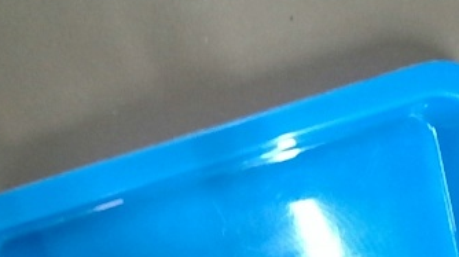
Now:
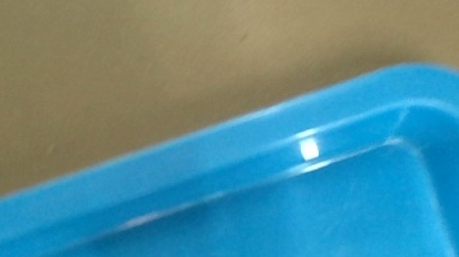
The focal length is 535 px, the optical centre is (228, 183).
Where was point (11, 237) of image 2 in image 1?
[96, 199]
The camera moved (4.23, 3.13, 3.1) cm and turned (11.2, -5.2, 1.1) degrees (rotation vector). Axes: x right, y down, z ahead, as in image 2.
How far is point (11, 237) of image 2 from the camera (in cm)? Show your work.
In image 1: (96, 199)
Lens distortion: small
Without the rotation = (96, 199) rotated by (-11.2, 5.2, -1.1) degrees = (145, 307)
Parallax in x = 145 - 11 = 134 px
Pixels from centre = 145 - 228 = -83 px
Depth = (focal length * move right - pixels from centre * move ahead) / parallax = (535 * 4.23 - (-83) * 3.1) / 134 = (2263.05 - (-257.3)) / 134 = 2520.35 / 134 = 18.8 cm
